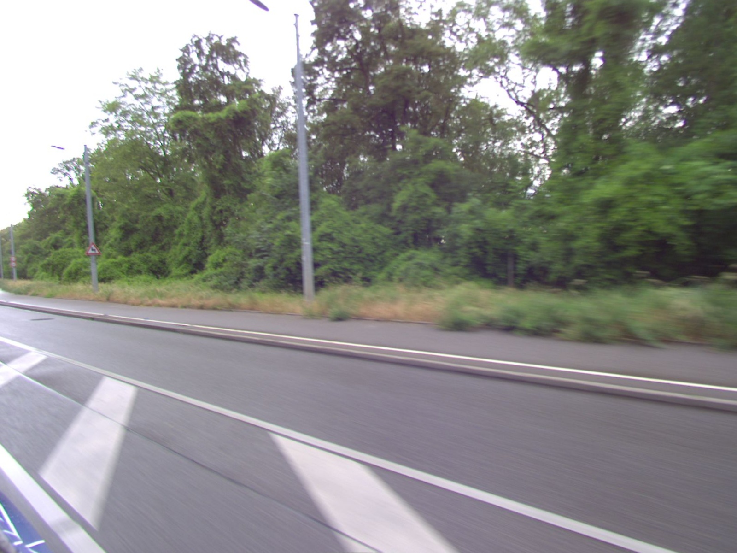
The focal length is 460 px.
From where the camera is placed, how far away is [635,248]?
11089 mm

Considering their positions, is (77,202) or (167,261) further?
(77,202)

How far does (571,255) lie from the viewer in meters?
12.7

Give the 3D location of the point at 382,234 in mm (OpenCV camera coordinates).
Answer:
(533, -1598, 17956)

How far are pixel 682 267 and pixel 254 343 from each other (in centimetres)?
1055

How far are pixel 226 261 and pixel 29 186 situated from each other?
199ft

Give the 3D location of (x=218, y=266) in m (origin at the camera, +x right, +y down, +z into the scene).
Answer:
(-9.14, -0.62, 27.80)

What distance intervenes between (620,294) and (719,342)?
2.40 m

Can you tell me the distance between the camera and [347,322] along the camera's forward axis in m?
12.0

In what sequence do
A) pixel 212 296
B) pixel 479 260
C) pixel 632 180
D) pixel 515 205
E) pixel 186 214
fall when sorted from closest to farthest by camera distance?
pixel 632 180, pixel 479 260, pixel 515 205, pixel 212 296, pixel 186 214

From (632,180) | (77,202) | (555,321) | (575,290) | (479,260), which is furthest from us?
(77,202)

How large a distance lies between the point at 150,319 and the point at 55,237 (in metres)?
57.0

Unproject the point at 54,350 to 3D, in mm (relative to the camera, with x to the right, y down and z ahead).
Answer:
(-6763, 1557, 9804)

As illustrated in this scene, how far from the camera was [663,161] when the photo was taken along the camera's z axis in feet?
39.4

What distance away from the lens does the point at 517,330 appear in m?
9.32

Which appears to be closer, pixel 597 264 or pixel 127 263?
pixel 597 264

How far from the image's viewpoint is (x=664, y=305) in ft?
26.2

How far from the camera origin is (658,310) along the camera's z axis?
25.9 feet

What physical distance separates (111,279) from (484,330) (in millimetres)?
30942

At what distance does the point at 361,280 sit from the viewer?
56.9 feet

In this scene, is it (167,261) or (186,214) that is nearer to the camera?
(167,261)

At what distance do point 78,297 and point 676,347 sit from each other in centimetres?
3001

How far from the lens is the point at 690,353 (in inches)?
273
